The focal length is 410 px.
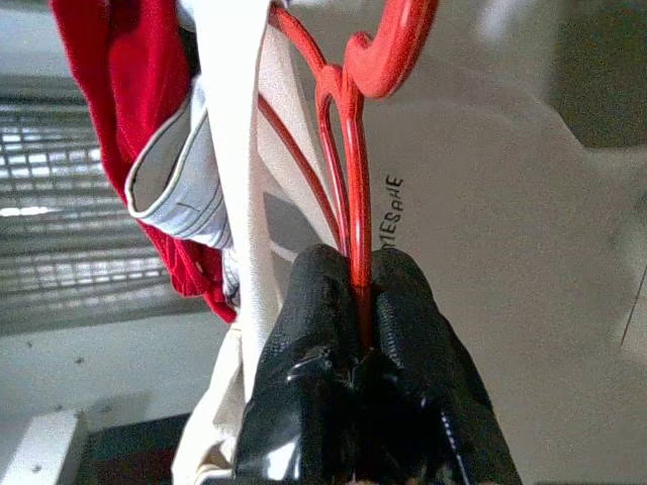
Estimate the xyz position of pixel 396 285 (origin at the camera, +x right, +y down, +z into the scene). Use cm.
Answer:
(1.3, 0.8, 7.3)

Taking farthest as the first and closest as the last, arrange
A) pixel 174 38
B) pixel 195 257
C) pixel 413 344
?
pixel 195 257 → pixel 174 38 → pixel 413 344

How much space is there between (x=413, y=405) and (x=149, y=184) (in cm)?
25.9

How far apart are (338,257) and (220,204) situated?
0.21 m

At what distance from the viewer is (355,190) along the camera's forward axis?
0.255 ft

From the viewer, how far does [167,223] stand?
0.27 meters

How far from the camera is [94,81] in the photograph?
0.29 m

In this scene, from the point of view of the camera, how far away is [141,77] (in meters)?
0.27

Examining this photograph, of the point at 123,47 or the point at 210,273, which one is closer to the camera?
the point at 123,47

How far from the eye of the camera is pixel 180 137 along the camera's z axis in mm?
280

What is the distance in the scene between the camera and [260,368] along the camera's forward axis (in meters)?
0.06

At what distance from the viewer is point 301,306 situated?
67 millimetres

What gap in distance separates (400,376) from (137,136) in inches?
11.52

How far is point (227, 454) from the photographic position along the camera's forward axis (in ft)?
1.94

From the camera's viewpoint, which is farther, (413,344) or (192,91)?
(192,91)

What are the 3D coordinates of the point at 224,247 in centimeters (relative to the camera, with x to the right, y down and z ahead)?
(-7.4, 0.6, 30.8)

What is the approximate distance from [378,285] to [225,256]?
28.3 cm
